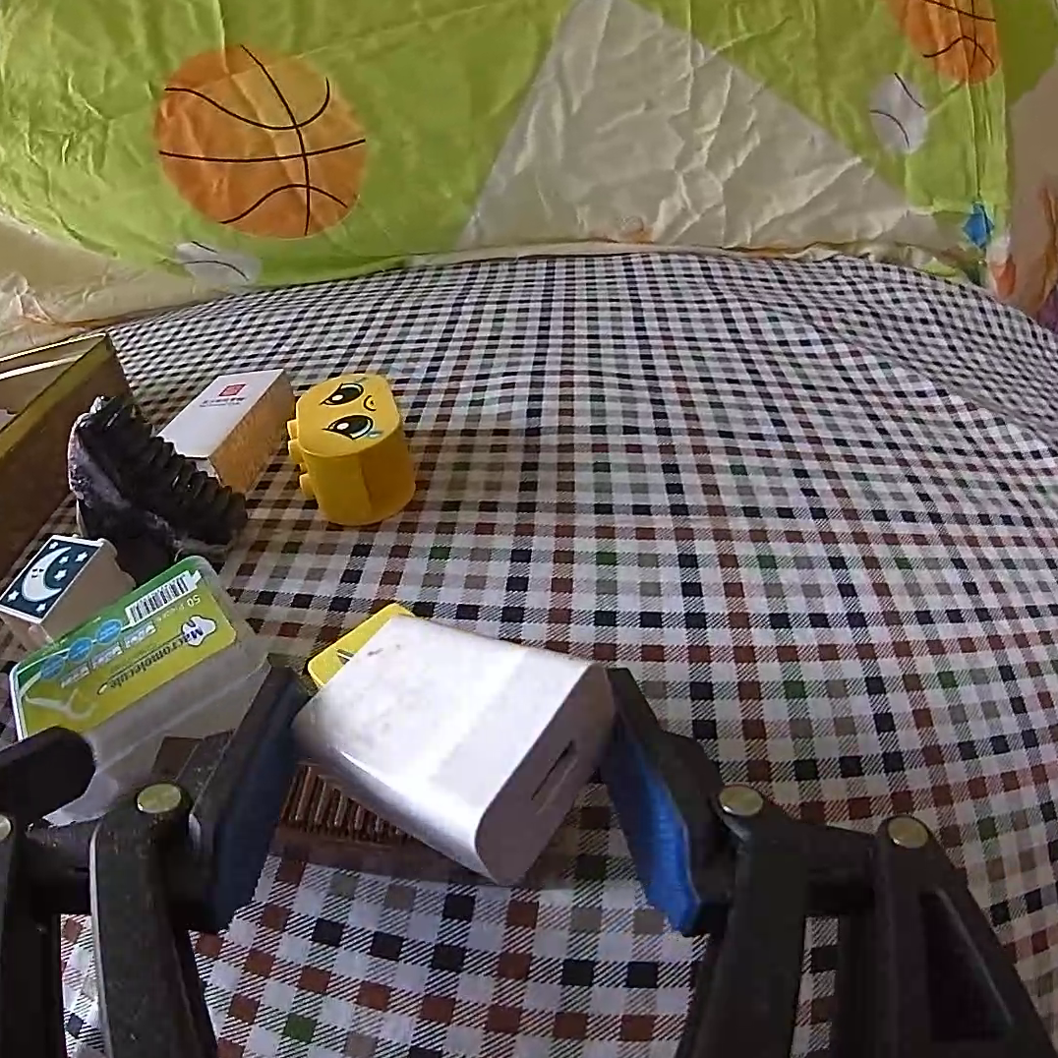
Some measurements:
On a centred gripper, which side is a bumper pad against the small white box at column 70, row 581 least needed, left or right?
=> Right.
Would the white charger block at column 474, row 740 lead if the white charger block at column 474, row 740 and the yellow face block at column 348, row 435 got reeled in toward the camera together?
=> Yes.
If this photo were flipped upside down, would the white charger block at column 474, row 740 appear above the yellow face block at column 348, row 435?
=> Yes.
